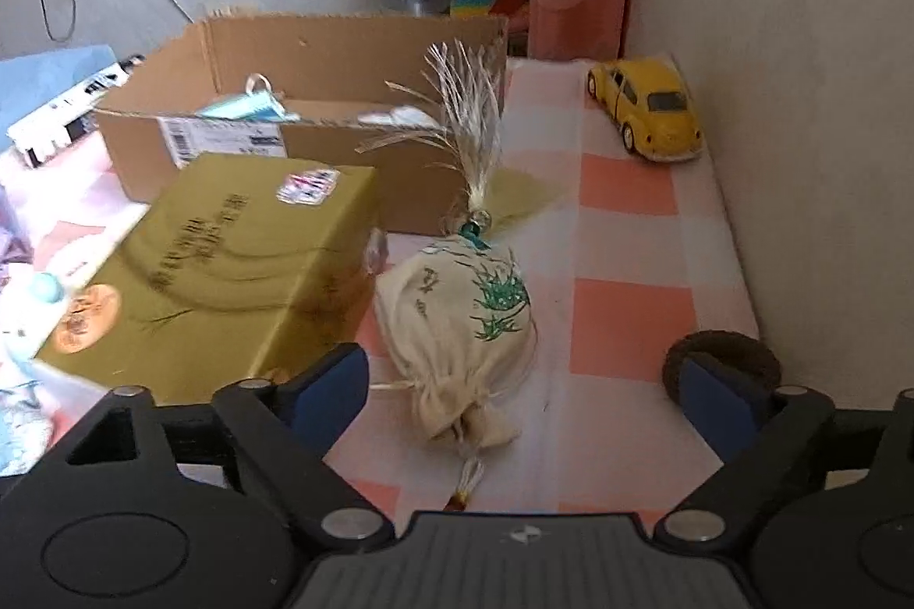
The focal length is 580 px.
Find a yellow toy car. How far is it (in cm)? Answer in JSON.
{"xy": [642, 96], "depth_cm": 35.0}
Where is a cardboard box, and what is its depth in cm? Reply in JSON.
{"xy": [331, 68], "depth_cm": 37.5}
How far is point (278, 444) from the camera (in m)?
0.072
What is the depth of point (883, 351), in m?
0.151
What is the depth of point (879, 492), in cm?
5.5
